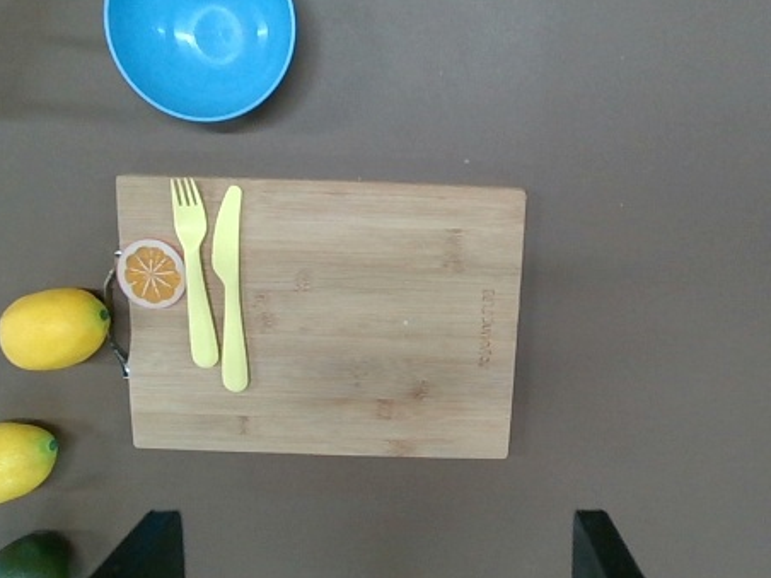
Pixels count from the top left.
Q1. In the picture from the camera on the wrist, what's the up/down difference between the orange at [149, 266] and the gripper's direction line? Use a full sentence.
A1. The up/down offset of the orange at [149, 266] from the tool axis, in the gripper's frame, is 3.6 cm up.

Q2. After going 51 cm forward, am I still short of the orange at [149, 266]? (yes/no)
A2. No.

Q3. Which way must you shift to be aligned with the cutting board at [379, 285]: left or right? Use a full sentence.
A3. The cutting board at [379, 285] lies to the gripper's left.

Q4. What's the along-axis gap between the gripper tips and the cutting board at [379, 285]? Use a full sentence.
A4. Looking down the gripper's axis, the fingertips are behind the cutting board at [379, 285] by 38.7 cm.

Q5. Along the hand's up/down axis, how far is the cutting board at [379, 285] from the gripper's pointing line? Use a full sentence.
A5. Viewed through the wrist-mounted camera, the cutting board at [379, 285] is displaced vertically from the gripper's boresight by 2.0 cm up.

